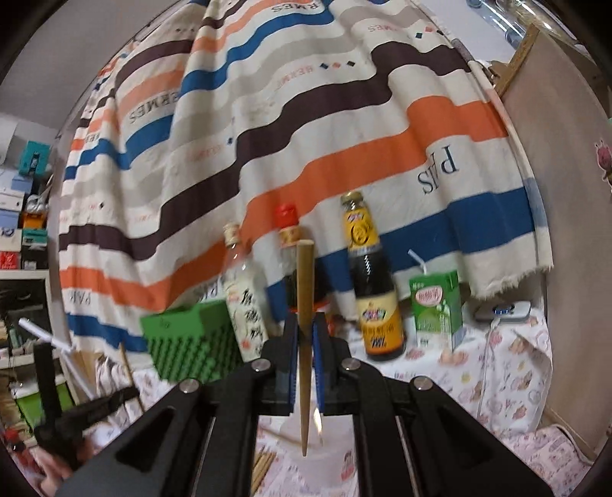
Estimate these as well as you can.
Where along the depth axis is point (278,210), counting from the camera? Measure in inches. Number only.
14.1
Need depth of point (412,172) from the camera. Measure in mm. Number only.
319
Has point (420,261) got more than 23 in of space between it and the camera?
no
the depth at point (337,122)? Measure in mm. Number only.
321
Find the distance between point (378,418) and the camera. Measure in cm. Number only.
5.3
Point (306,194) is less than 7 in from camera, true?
no
